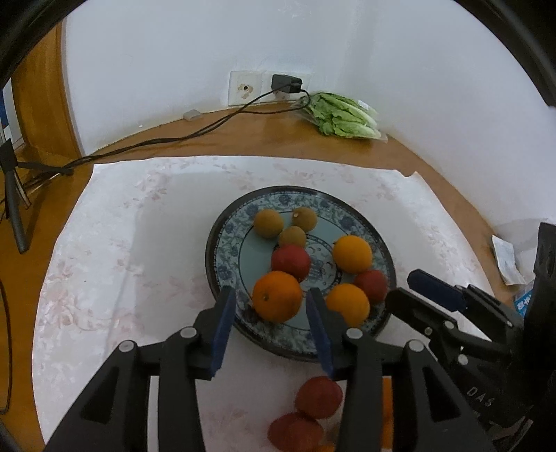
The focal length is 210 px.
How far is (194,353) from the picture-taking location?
0.069 meters

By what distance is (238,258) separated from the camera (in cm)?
17.8

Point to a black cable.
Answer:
(194, 134)

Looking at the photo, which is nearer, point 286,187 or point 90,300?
point 90,300

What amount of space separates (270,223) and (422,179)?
0.375 meters

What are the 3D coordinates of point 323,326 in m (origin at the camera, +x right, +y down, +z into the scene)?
(0.023, 0.038, 0.083)

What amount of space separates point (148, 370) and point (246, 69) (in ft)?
1.747

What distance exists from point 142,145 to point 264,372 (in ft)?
1.177

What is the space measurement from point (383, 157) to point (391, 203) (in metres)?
0.190

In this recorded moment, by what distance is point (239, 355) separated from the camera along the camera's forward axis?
134 millimetres

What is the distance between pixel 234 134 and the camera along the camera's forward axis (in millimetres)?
340

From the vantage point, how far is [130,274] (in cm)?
15.4

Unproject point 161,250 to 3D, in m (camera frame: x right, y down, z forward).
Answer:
(-0.097, 0.012, 0.175)

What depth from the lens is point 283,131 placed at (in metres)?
0.374

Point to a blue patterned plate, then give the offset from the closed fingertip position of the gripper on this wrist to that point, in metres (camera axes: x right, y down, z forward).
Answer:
(240, 223), offset (-0.026, -0.048, 0.066)

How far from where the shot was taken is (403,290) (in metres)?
0.115

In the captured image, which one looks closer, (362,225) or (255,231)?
(255,231)

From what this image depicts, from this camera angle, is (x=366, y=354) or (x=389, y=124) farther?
(x=389, y=124)

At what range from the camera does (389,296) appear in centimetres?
12.2
